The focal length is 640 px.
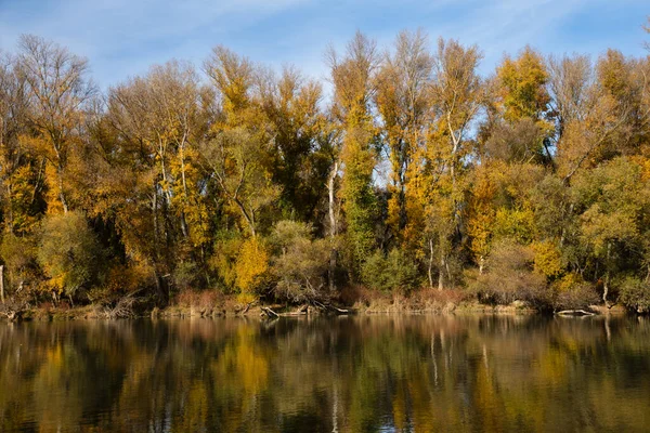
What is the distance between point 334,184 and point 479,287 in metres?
14.3

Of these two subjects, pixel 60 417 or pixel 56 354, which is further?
pixel 56 354

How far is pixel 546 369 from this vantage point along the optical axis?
819 inches

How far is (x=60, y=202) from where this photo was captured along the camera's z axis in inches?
1780

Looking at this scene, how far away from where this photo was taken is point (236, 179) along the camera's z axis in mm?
46312

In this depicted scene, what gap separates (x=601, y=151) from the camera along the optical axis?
46.7 m

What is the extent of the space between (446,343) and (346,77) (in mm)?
27485

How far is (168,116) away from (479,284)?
25.4 metres

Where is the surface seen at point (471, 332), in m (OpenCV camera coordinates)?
(7.21, 5.72, 31.48)

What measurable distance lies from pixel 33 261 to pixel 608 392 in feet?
125

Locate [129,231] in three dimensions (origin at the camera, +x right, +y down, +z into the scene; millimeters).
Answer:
(-13712, 1026, 44938)

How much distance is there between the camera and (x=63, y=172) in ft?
146

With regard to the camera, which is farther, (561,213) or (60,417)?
(561,213)

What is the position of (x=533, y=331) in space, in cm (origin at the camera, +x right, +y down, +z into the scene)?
(1023, 566, 3144)

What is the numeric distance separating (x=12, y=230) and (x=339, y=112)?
83.2 ft

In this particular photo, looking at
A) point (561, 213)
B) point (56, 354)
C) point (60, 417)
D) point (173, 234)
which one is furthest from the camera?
point (173, 234)

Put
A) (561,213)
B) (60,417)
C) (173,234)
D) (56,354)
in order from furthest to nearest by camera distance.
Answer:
(173,234)
(561,213)
(56,354)
(60,417)

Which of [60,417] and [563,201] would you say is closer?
[60,417]

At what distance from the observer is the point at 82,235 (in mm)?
41531

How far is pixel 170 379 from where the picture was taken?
20.3 metres

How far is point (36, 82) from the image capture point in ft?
149

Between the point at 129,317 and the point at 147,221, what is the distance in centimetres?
728

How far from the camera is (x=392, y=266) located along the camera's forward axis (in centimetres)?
4538
